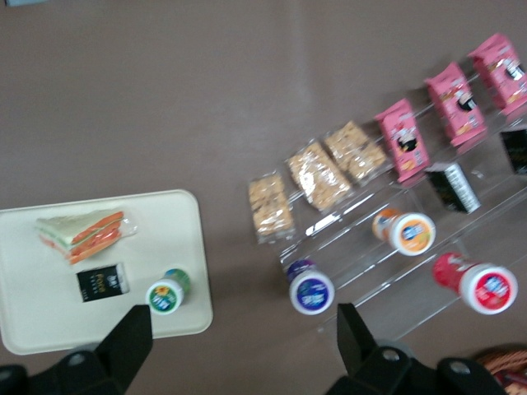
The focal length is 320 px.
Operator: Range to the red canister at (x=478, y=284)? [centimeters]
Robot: 35.7
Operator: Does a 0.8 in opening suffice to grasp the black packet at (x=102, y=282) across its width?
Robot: No
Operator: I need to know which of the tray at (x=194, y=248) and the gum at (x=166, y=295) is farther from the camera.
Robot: tray
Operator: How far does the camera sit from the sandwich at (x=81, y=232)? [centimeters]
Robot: 48.8
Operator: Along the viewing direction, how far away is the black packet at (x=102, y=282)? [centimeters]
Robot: 54.7
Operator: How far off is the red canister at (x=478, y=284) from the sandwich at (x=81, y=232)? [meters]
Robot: 0.544
